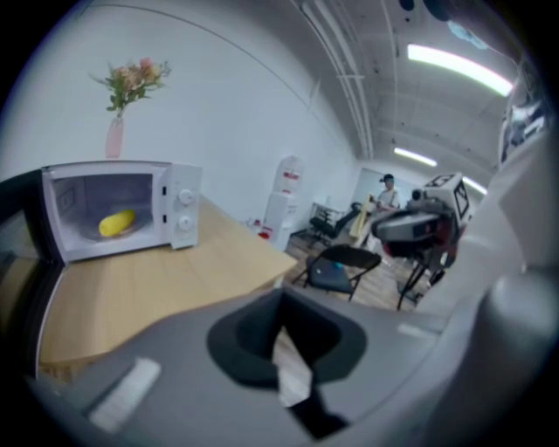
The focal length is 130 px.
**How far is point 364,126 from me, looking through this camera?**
Point 364,126 sits about 235.9 centimeters away.

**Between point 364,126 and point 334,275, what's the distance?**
About 338.5 centimeters.

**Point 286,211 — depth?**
Close to 164.0 centimeters.

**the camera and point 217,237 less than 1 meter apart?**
Yes

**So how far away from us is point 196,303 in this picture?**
Estimated at 22.7 centimeters.

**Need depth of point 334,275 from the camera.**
Roughly 102.8 centimeters.

